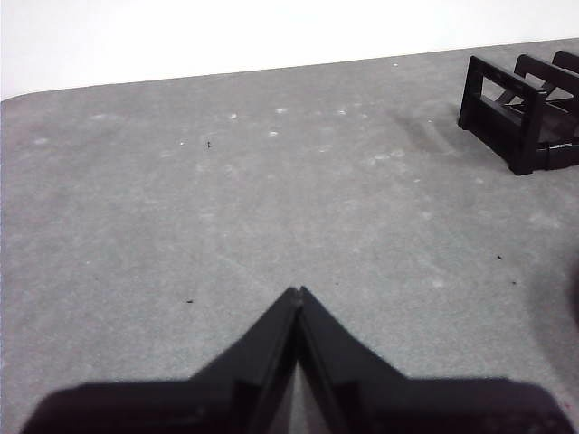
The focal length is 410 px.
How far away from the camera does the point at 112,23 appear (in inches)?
25.38

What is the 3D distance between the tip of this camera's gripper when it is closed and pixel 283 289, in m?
0.155

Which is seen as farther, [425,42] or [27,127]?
[425,42]

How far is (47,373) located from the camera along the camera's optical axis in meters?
0.233

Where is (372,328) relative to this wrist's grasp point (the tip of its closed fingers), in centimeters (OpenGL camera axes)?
(4.5, -3.7, -12.4)

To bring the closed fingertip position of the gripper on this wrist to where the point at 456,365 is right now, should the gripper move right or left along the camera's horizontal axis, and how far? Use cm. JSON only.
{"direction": "right", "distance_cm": 8.5}

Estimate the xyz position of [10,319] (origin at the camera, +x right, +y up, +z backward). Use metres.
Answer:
(-0.187, -0.067, -0.269)

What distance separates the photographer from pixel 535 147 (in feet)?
1.201

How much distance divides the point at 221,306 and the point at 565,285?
8.78 inches

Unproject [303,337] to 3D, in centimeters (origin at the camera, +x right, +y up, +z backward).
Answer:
(0.2, -3.0, -10.4)

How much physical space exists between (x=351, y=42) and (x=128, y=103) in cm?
37.7

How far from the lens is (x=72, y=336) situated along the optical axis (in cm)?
25.4

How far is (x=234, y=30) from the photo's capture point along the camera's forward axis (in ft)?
2.201

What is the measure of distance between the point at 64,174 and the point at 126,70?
1.063ft

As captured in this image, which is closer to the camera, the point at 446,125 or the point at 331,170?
the point at 331,170

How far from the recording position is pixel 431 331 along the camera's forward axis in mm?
243

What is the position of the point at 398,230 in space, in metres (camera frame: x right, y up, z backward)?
(0.080, -0.010, -0.323)

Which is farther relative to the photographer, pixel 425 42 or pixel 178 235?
pixel 425 42

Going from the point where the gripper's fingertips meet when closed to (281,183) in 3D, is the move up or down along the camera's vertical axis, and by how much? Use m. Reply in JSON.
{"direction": "up", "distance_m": 0.062}

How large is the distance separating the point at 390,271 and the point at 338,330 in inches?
7.66

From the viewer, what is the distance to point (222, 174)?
41.4 centimetres

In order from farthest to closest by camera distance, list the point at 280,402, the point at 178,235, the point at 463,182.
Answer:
1. the point at 463,182
2. the point at 178,235
3. the point at 280,402

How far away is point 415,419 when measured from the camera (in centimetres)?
5.1

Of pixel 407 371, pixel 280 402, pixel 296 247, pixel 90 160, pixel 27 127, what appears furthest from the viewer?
pixel 27 127

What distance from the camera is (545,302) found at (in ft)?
0.838

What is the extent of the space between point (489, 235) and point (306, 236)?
0.454 ft

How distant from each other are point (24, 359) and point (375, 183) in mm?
294
